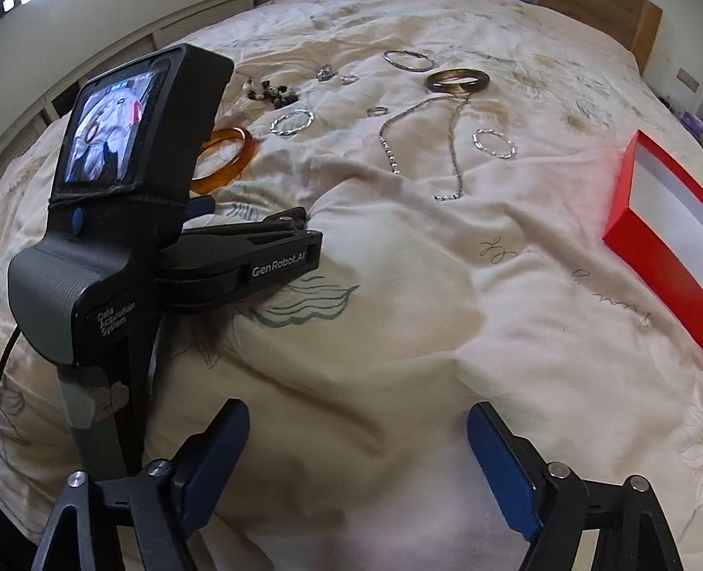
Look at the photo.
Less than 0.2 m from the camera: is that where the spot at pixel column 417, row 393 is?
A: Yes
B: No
A
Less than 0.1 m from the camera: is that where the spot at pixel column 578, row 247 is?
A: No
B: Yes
A
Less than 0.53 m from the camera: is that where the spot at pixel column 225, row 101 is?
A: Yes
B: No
A
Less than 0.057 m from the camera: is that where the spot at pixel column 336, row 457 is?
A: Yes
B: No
B
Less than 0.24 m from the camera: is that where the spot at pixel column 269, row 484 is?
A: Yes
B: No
A
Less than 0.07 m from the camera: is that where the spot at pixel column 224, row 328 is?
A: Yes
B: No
B
